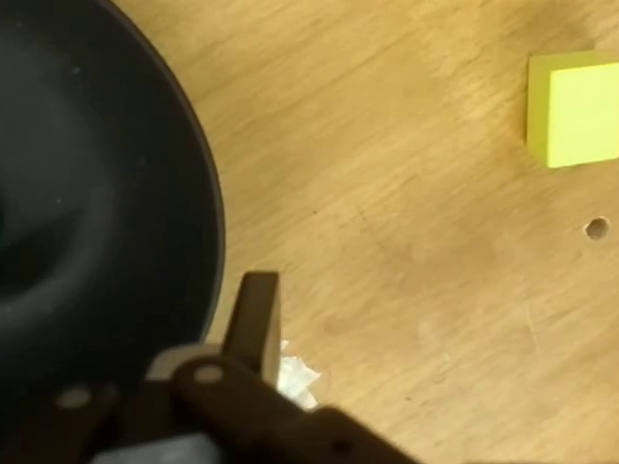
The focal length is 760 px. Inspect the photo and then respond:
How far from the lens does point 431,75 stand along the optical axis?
272 millimetres

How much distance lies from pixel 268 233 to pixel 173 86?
10.2cm

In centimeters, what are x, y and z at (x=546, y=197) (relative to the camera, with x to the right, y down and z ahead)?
(9.5, -1.4, 30.0)

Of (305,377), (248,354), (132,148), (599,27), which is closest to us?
(248,354)

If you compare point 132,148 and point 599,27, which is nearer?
point 132,148

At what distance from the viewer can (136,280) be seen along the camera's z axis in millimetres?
256

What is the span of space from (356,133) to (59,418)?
18.7 cm

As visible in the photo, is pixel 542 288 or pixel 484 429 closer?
pixel 542 288

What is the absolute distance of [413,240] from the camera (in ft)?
0.969

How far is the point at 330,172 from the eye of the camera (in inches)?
10.94

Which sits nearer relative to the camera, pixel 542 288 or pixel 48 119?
pixel 48 119

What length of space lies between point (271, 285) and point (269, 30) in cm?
13.2

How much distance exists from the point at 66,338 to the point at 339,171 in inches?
4.42

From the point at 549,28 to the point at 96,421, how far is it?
229 mm

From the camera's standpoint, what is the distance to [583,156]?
0.264 m

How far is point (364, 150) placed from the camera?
27.7cm

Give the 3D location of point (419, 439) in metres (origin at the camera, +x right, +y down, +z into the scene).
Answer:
(0.048, 0.091, 0.332)

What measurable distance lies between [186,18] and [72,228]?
8.2 centimetres

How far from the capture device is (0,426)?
247 millimetres

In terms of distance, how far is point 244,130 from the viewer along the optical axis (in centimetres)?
26.6

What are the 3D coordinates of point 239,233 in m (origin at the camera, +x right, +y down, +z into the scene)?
(-0.026, 0.000, 0.280)

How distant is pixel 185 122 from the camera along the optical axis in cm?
19.4

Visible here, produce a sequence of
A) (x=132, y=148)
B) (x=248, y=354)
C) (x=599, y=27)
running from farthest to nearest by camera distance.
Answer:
(x=599, y=27), (x=132, y=148), (x=248, y=354)
